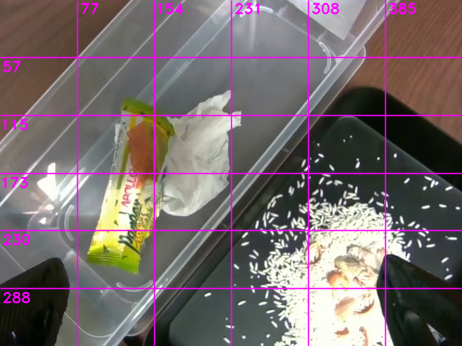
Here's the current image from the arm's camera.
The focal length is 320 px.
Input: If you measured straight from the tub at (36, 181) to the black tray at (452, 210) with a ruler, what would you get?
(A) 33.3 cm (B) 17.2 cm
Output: A
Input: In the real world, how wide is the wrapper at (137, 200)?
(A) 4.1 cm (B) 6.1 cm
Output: A
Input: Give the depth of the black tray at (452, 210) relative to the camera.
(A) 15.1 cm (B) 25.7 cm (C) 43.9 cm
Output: B
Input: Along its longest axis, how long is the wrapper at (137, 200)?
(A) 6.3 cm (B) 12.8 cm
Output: B
